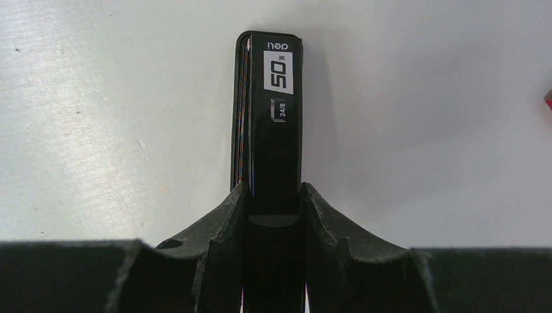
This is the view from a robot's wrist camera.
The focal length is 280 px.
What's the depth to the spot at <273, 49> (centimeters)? approx. 12.7 centimeters
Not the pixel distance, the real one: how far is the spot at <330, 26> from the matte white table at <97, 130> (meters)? approx. 0.146 meters
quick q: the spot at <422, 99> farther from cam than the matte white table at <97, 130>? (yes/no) yes
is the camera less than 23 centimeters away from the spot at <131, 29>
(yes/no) yes
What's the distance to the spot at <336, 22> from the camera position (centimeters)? approx. 16.3 centimeters
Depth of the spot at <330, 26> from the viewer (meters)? approx. 0.163 meters
